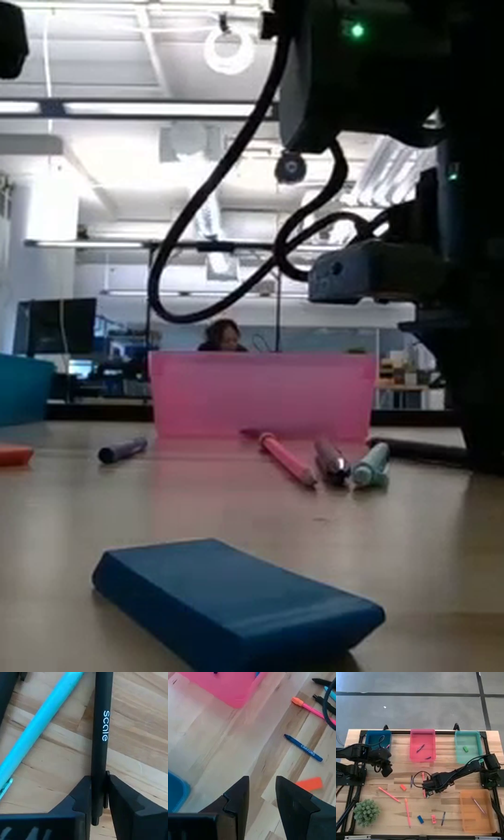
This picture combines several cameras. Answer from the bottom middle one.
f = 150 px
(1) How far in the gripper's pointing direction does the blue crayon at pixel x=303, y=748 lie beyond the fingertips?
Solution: About 18.7cm.
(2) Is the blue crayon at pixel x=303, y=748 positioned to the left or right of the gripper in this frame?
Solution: Right.
